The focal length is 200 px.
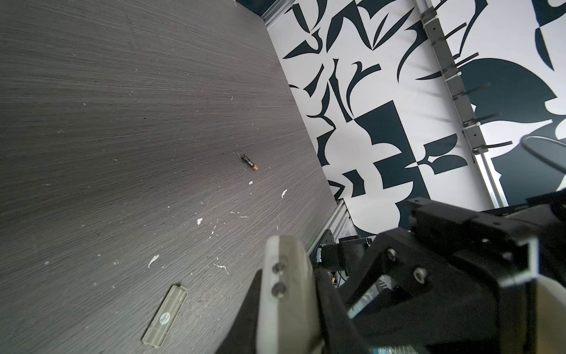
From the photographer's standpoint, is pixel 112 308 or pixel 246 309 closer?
pixel 246 309

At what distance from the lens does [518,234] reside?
86 millimetres

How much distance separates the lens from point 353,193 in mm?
779

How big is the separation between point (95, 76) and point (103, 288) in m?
0.243

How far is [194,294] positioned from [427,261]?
29.1cm

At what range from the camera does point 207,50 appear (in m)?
0.441

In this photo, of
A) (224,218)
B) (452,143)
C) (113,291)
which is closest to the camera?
(113,291)

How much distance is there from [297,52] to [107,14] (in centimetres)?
58.9

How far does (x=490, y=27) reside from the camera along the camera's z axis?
1.668ft

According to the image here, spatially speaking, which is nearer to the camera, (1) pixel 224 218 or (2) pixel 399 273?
(2) pixel 399 273

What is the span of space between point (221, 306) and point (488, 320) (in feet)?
1.035

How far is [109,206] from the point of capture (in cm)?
23.0

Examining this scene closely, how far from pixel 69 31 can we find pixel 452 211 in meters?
0.438

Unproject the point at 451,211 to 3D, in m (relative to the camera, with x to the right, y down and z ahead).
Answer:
(0.093, 0.023, 0.114)

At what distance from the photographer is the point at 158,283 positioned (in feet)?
0.805

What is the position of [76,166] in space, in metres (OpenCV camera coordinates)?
(-0.237, -0.003, 0.218)

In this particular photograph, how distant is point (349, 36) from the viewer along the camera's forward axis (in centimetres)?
66.4

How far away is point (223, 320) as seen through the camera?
0.966ft

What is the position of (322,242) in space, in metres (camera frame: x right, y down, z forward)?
(0.091, 0.195, 0.565)

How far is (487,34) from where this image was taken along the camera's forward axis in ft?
1.684

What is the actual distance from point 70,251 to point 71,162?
88mm

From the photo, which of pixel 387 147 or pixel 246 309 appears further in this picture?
pixel 387 147

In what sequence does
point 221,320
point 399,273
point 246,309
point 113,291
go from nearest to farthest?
point 246,309 < point 399,273 < point 113,291 < point 221,320
